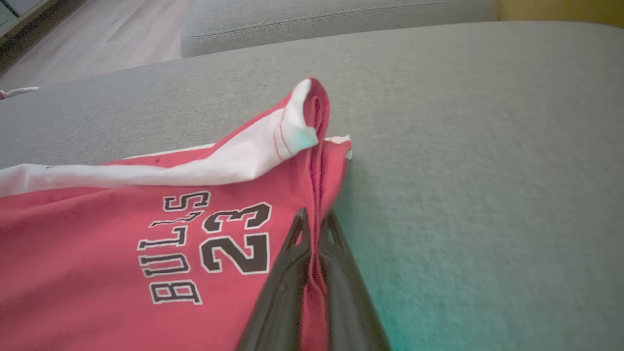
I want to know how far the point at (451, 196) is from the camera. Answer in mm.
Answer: 136
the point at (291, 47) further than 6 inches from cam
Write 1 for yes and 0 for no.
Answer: 1
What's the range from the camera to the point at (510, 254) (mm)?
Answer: 117
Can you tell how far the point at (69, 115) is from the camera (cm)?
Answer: 25.1
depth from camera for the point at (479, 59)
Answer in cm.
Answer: 20.2
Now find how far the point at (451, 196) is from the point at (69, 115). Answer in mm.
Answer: 375
